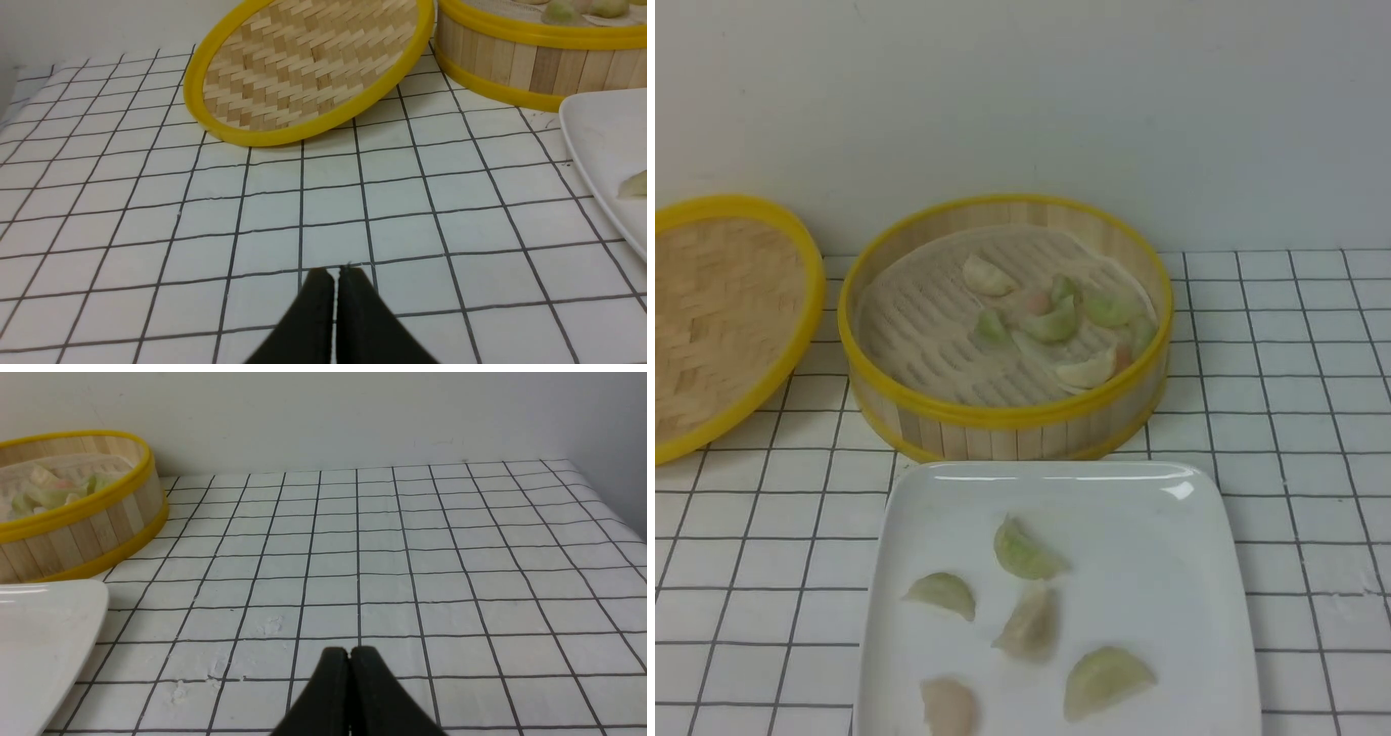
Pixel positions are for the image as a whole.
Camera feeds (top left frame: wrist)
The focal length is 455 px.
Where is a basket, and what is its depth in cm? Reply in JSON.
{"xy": [510, 66], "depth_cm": 38.7}
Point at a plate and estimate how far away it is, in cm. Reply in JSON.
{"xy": [601, 136], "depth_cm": 35.5}
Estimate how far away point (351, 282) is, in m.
0.106
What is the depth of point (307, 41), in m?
0.481
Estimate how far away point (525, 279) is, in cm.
27.7
